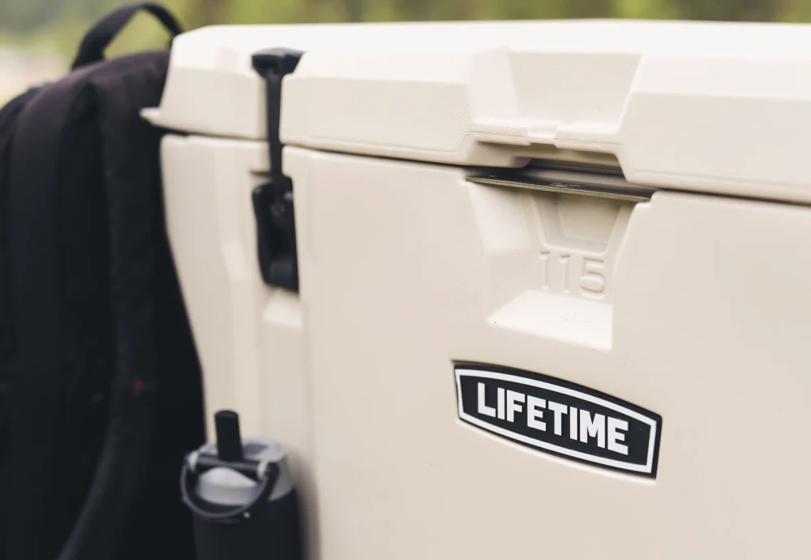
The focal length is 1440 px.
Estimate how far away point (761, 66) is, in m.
0.673
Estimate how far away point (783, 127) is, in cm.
66.2
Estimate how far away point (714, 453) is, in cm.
70.1
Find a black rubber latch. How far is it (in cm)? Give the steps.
Location: (279, 184)
Endpoints: (274, 50), (279, 286)
Apparent size = √((279 - 274)² + (286 - 50)²) = 236 px
True size ≈ 15.2 cm
Distance from the camera = focal length · true size / apparent size = 1440 · 15.2 / 236 = 92.7 cm
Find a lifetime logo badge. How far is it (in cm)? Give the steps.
Location: (559, 417)
Endpoints: (456, 385), (658, 450)
Apparent size = √((658 - 456)² + (450 - 385)²) = 212 px
True size ≈ 11.2 cm
Distance from the camera = focal length · true size / apparent size = 1440 · 11.2 / 212 = 76.1 cm
